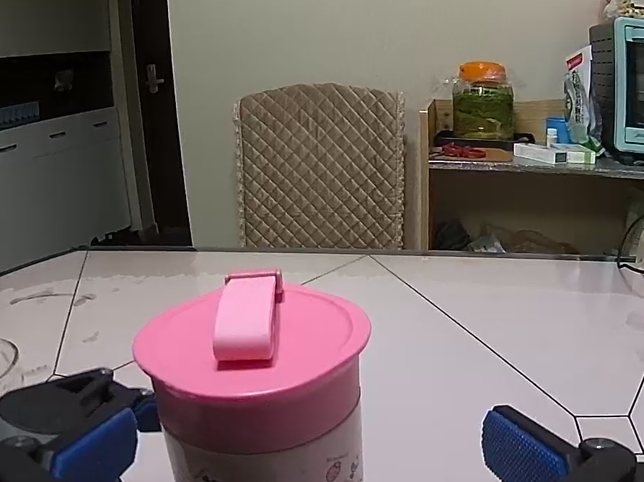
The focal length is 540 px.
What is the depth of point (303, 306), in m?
0.22
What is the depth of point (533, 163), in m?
0.97
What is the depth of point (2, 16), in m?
2.04
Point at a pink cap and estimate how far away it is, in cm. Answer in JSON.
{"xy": [252, 365], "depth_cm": 18.3}
